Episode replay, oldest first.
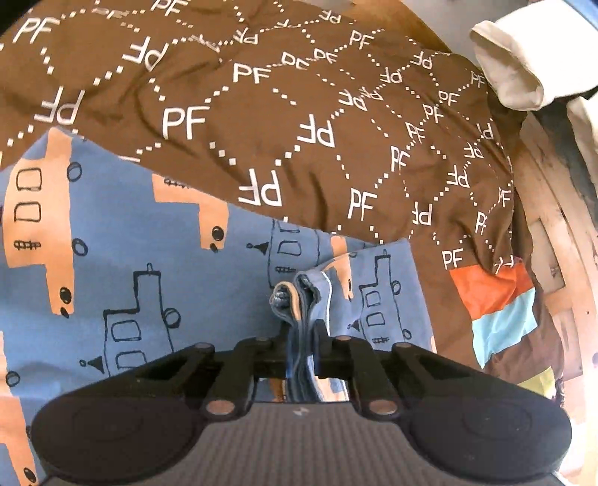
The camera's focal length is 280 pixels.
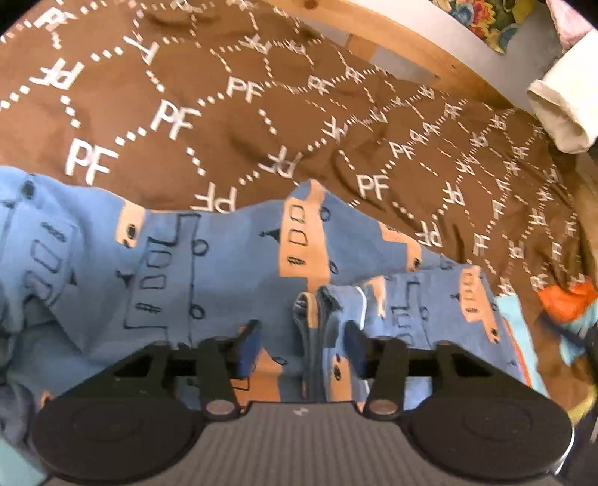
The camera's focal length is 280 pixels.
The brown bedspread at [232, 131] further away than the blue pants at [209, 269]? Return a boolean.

True

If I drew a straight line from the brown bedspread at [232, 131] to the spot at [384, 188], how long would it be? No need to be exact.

About 0.15 metres

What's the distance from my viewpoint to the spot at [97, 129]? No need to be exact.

About 0.12 metres

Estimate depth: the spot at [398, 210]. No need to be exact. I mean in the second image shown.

About 0.26 metres

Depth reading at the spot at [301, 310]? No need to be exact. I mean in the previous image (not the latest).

About 0.13 metres

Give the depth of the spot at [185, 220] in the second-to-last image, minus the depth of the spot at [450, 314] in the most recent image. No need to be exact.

-0.08 metres

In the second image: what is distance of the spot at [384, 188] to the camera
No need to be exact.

About 0.26 metres

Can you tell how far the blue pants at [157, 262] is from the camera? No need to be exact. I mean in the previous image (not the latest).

About 0.13 metres

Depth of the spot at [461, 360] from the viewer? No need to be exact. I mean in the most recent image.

About 0.07 metres

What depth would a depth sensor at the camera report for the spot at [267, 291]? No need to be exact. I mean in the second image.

About 0.17 metres

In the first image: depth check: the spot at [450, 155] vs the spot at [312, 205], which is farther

The spot at [450, 155]

